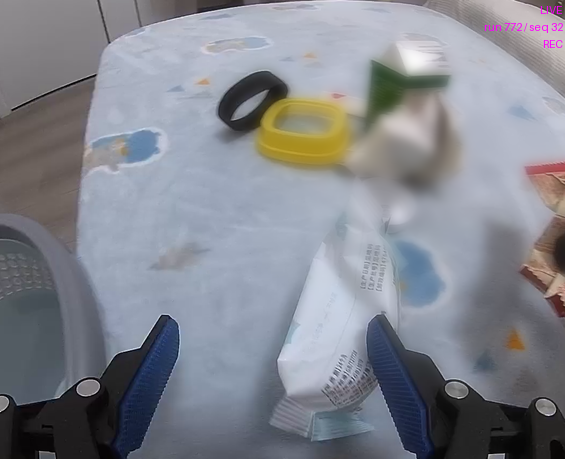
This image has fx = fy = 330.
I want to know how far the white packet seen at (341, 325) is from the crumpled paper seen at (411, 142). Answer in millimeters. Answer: 112
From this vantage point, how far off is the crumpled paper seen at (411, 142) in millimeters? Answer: 173
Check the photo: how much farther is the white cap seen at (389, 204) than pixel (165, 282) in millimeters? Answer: 36
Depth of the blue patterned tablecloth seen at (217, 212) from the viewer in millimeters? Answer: 210
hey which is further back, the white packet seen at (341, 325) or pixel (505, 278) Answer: pixel (505, 278)
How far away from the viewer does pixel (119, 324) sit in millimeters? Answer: 163
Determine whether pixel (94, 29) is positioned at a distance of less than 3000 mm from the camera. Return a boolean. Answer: True
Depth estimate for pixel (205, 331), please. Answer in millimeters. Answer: 163
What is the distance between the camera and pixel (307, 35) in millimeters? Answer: 399
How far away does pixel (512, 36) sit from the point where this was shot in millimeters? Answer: 467
